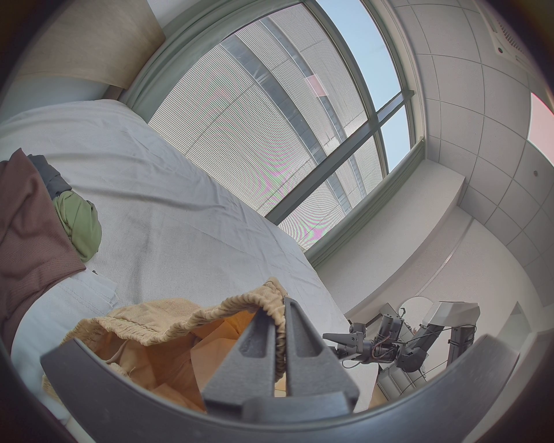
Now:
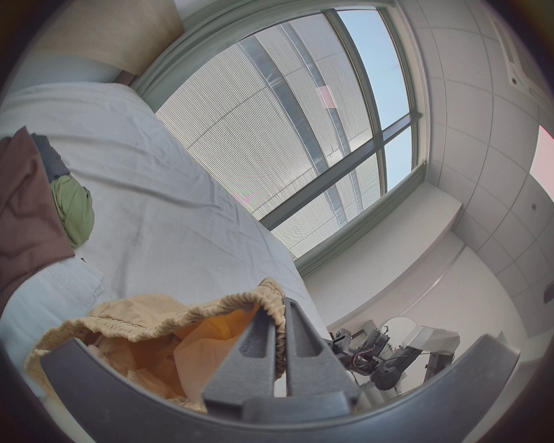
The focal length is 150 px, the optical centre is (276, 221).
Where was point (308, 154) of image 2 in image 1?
[305, 145]
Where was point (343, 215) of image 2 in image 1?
[347, 202]
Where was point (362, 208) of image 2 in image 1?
[366, 192]
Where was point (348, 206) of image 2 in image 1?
[351, 192]
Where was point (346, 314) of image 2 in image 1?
[361, 300]
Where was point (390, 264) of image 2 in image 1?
[400, 245]
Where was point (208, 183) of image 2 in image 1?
[209, 185]
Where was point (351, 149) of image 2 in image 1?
[346, 135]
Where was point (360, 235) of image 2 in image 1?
[367, 220]
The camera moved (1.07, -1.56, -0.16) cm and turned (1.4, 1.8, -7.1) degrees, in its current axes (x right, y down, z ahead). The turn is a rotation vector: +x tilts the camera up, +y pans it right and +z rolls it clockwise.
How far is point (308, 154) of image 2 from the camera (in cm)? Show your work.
In image 1: (305, 145)
Lens distortion: too large to triangulate
Estimated depth ~ 132.3 cm
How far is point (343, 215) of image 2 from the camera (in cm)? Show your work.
In image 1: (347, 202)
Lens distortion: small
Corrected for the turn = (347, 202) rotated by (-1.4, -1.8, 7.1) degrees = (343, 214)
Disparity in y = 214 - 215 = -1 px, too small to triangulate
Estimated depth ~ 186.5 cm
